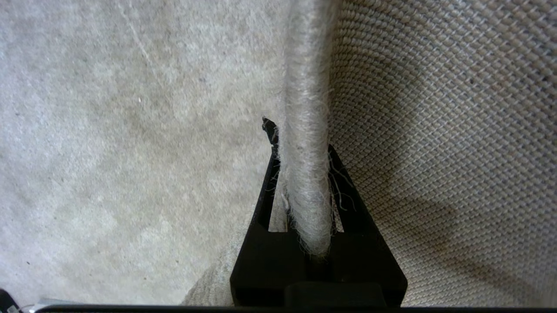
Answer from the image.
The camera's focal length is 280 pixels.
Of the woven underside at (434, 109) and the spot at pixel (184, 183), the one nearer the lens is the woven underside at (434, 109).
The distance of the woven underside at (434, 109) from the spot at pixel (13, 85) is about 45.7 centimeters.
From the lens, the spot at pixel (216, 25) is about 22.7 centimeters away.
distance from the spot at pixel (116, 255) to the spot at pixel (423, 136) is roughly 47.7 centimeters
Measured from the camera, the spot at pixel (550, 197) is 16.5 centimeters away.
